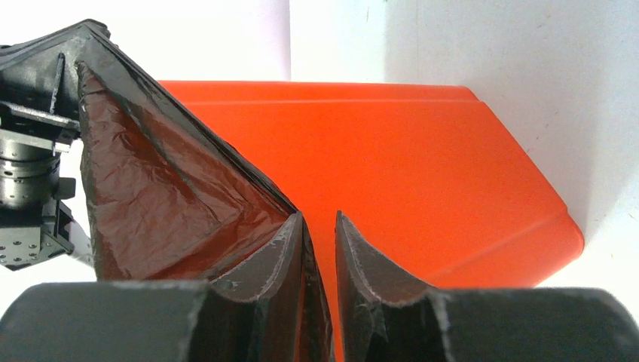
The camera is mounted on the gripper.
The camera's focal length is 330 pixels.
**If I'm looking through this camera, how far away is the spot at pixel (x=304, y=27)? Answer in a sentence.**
The spot at pixel (x=304, y=27) has a depth from the camera of 73.3 cm.

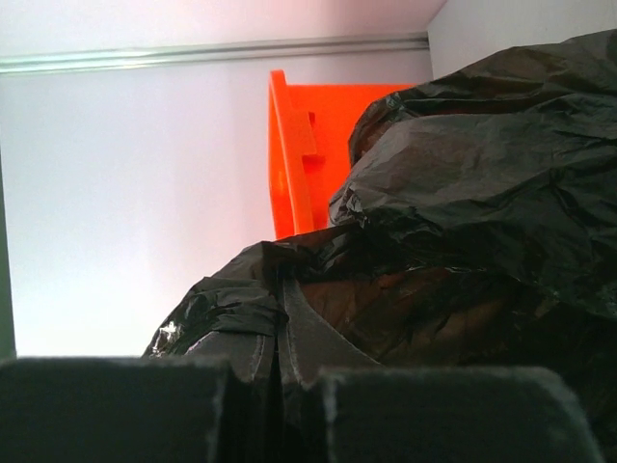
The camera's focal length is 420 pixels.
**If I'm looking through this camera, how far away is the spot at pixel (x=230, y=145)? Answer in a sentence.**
The spot at pixel (x=230, y=145) has a depth from the camera of 89.4 cm.

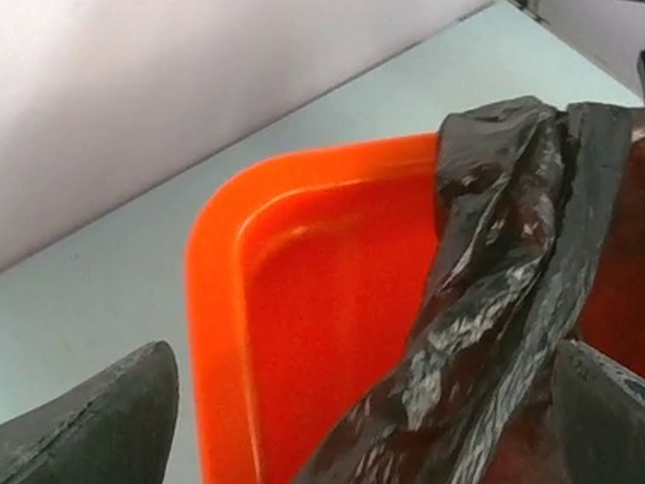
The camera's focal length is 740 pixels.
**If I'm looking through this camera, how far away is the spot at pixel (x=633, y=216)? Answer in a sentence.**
The spot at pixel (x=633, y=216) has a depth from the camera of 31.8 cm.

